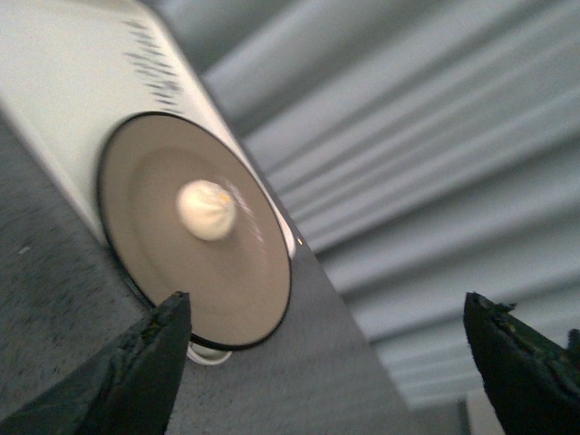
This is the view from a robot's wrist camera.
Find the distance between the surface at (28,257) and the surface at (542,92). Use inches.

approx 20.3 inches

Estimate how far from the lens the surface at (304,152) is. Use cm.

Around 53.1 centimeters.

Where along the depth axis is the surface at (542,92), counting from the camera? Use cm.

It's roughly 40.5 centimeters from the lens.

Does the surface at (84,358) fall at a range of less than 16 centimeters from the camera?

no

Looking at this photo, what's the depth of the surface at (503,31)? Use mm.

Close to 395 millimeters.

